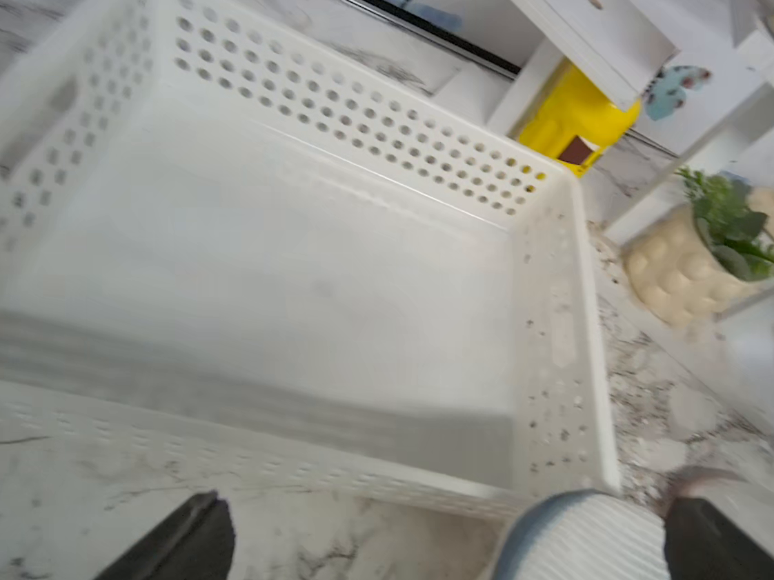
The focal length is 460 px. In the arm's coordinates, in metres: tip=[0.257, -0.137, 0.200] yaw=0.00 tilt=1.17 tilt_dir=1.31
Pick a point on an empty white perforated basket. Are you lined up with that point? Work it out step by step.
Empty white perforated basket: at (566, 291)
Where the gripper would land, going straight down: (242, 575)
Error right in the picture ~ 0.172 m
Error up in the picture ~ 0.166 m
Picture right, in the arm's axes = (cos(yaw), sin(yaw)) = (cos(0.00), sin(0.00)) = (1.000, 0.000)
Picture up, in the arm's axes = (-sin(yaw), cos(yaw)) = (0.000, 1.000)
Move = error right * picture right + error up * picture up = 0.172 * (1.000, 0.000) + 0.166 * (0.000, 1.000) = (0.172, 0.166) m
Target = tip + move = (0.257, -0.137) + (0.172, 0.166) = (0.429, 0.029) m
Length of the move = sqrt(0.172**2 + 0.166**2) = 0.239 m
Lined up (within 0.02 m)? 0.239 >= 0.02, so no
